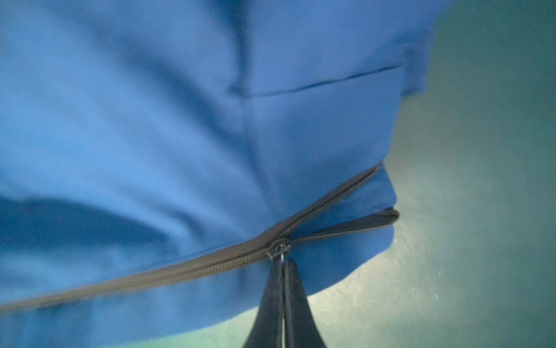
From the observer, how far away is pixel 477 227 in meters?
0.145

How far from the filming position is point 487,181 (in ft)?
0.465

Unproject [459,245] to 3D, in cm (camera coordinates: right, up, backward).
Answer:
(13.7, -6.2, -14.9)

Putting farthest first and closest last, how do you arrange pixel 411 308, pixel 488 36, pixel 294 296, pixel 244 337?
1. pixel 244 337
2. pixel 411 308
3. pixel 488 36
4. pixel 294 296

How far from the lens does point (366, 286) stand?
0.166 metres

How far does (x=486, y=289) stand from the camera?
14.7cm

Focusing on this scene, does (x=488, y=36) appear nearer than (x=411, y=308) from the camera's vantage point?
Yes

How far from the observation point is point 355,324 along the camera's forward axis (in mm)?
170

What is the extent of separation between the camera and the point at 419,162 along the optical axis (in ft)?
0.491

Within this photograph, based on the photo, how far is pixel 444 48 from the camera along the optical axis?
140 millimetres

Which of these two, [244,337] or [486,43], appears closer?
[486,43]

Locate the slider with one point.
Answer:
[278,247]

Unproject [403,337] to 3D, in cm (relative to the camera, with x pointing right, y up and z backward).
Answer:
(10.3, -13.9, -16.3)

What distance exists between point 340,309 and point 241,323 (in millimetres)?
96

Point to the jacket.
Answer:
(180, 120)

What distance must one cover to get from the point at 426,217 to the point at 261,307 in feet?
0.483

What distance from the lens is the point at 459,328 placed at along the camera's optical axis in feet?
0.504

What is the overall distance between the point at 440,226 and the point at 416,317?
0.243 feet

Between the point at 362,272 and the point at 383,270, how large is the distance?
0.017m

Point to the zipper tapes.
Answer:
[346,226]
